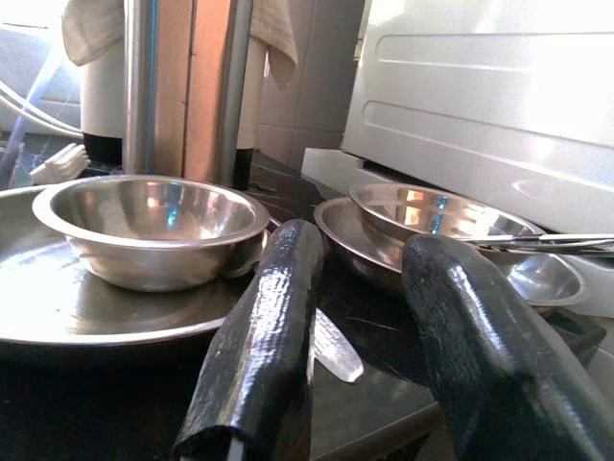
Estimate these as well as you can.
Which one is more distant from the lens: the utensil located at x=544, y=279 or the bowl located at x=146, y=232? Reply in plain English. The utensil.
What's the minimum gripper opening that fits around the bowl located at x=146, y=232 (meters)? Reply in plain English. Something like 0.102 meters.
